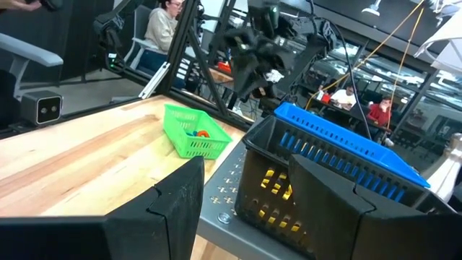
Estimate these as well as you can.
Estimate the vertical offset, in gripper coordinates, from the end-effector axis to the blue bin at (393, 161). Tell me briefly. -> Move the gripper 3.0 inches down.
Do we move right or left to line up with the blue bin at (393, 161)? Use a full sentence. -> To bring the tool in line with the blue bin at (393, 161), nudge it right.
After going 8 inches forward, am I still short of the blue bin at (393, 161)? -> No.
